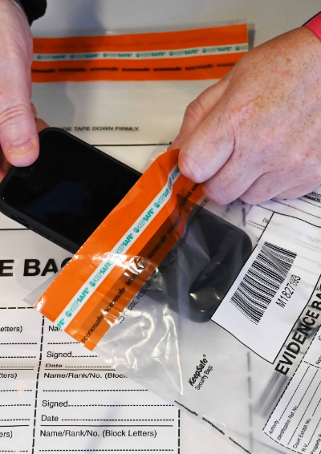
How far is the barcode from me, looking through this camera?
Roughly 33.5 centimeters
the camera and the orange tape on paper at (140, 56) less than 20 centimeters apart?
No
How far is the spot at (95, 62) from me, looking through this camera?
Roughly 44.6 centimeters
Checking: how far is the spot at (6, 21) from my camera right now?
Roughly 36.0 centimeters
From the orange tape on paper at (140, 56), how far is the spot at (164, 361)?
Roughly 25.2 centimeters
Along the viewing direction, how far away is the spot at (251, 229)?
Roughly 35.7 centimeters
